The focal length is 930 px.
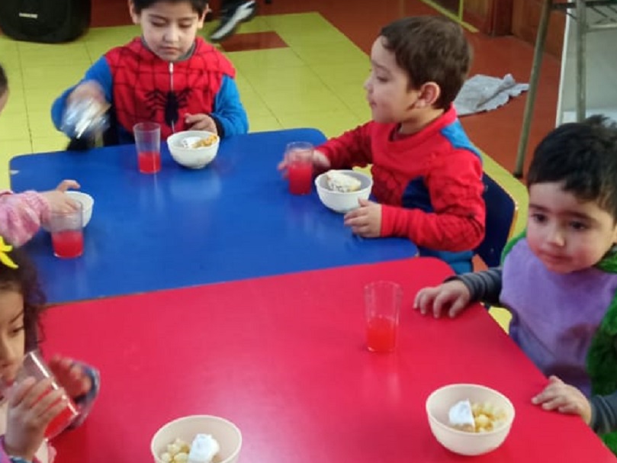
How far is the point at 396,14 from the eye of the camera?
6.32 m

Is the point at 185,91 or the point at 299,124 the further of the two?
the point at 299,124

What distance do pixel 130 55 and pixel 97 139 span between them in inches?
10.8

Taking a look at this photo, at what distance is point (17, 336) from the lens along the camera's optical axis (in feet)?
4.19

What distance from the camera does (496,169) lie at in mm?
4082

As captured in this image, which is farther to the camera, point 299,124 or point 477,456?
point 299,124

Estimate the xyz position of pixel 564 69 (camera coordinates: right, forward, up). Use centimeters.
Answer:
(107, 391, 68)

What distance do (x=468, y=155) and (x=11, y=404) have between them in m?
1.30

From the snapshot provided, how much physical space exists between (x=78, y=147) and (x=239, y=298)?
3.10 ft

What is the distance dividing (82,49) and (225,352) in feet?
14.7

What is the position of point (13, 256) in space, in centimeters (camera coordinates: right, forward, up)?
(-41, 131, -4)

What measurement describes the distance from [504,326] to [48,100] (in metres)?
2.95

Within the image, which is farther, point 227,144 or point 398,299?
point 227,144

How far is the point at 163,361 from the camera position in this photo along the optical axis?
60.1 inches

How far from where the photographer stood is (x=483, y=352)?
61.1 inches

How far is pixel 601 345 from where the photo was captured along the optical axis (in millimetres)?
1606

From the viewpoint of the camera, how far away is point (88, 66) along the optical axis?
5344mm

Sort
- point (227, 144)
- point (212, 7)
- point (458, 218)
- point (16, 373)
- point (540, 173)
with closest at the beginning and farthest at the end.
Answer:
point (16, 373) → point (540, 173) → point (458, 218) → point (227, 144) → point (212, 7)

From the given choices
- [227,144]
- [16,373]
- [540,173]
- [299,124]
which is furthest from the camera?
[299,124]

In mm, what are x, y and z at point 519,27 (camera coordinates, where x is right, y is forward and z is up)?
(1290, 5711, 1249)

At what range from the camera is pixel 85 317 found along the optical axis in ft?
5.41

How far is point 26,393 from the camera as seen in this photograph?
1.16m

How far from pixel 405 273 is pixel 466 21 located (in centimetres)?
457
